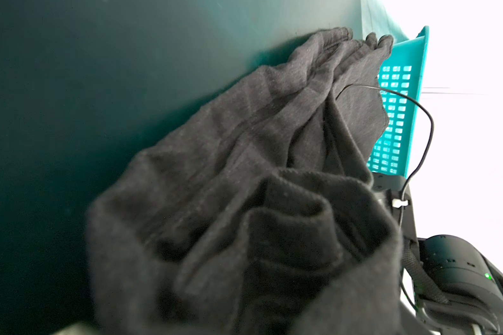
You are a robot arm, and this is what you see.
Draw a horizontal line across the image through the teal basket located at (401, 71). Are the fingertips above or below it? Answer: below
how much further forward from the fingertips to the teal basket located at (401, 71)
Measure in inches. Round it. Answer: around 10 in
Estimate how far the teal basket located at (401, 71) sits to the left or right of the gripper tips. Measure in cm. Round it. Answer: right by 18 cm
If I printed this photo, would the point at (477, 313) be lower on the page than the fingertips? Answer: yes
